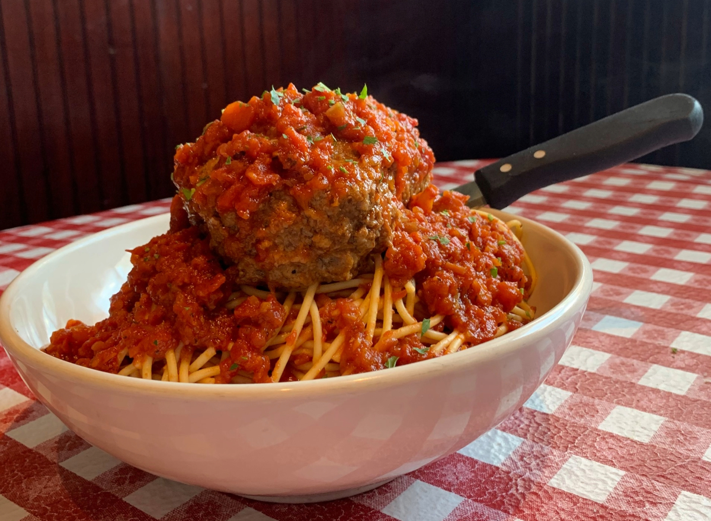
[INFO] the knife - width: 0.021 m.
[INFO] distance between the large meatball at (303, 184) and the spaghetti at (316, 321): 0.051 m.
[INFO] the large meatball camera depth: 0.365 m.
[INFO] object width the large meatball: 0.090 m.
